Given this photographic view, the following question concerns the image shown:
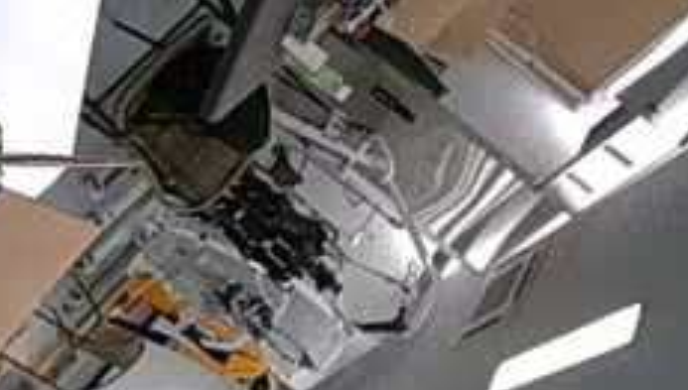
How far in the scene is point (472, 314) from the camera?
589.3cm

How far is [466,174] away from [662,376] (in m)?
2.142

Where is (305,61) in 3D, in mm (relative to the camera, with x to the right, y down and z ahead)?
(-91, -304, 1444)

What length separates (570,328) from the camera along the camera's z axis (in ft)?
13.726

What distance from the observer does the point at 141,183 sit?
3988 mm

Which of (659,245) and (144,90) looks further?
(659,245)

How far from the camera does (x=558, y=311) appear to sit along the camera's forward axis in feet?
14.683

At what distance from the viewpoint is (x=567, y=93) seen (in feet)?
11.783

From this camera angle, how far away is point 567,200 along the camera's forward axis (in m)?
4.600

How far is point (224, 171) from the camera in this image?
87.46 inches

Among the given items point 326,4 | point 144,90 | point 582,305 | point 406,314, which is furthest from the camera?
point 582,305

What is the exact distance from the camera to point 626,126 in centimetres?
399.8

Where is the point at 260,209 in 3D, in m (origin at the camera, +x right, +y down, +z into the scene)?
(-0.409, 0.069, 3.093)

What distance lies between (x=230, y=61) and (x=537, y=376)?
346.6 cm

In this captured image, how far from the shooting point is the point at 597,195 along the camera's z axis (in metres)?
4.441

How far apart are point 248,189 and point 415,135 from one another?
81.93 inches

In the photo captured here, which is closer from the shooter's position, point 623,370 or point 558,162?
point 623,370

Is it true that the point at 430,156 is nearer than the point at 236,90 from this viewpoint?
No

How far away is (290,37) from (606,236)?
3.763 metres

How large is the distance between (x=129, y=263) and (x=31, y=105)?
5.117 meters

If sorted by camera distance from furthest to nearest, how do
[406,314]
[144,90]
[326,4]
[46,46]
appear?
[406,314]
[144,90]
[326,4]
[46,46]

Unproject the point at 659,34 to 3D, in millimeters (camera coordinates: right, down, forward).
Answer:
(1428, -744, 3106)

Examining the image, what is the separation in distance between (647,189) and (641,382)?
5.676 feet
